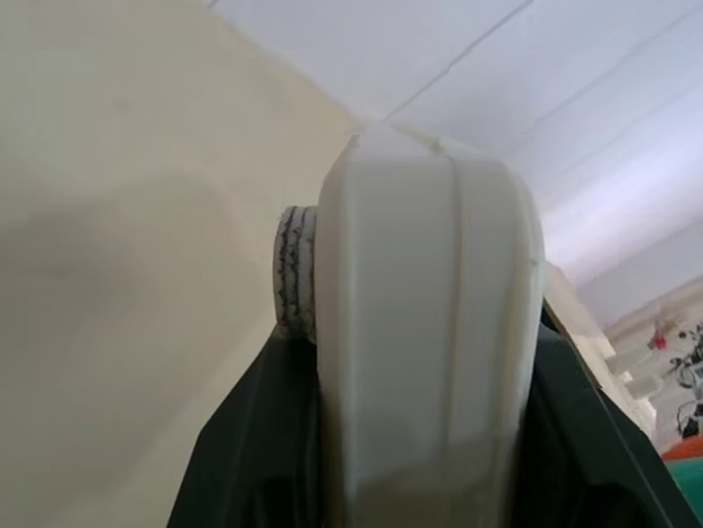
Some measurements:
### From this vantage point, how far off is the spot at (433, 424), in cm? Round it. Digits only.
6

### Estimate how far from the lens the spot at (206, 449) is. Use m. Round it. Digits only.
0.06

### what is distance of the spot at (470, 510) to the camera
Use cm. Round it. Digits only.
6

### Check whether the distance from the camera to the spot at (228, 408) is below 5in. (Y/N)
Y.

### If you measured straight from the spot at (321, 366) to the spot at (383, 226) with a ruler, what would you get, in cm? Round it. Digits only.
2

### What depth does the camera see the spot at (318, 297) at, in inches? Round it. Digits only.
3

